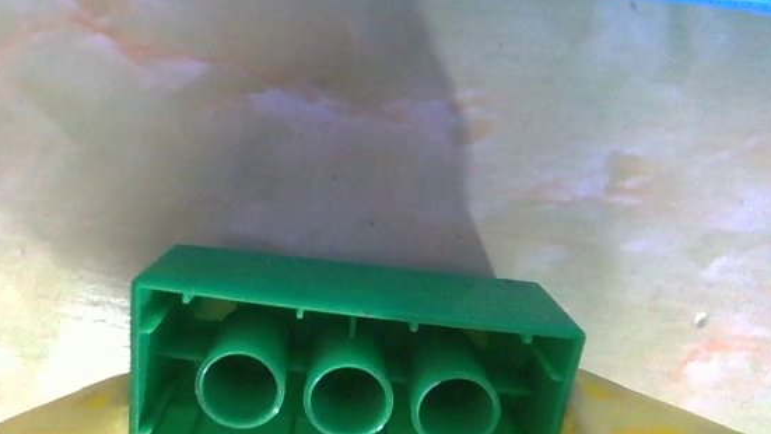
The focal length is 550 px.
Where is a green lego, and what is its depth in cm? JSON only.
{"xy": [407, 388], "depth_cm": 8.8}
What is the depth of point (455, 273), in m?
0.100
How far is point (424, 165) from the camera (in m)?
0.096
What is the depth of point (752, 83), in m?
0.094
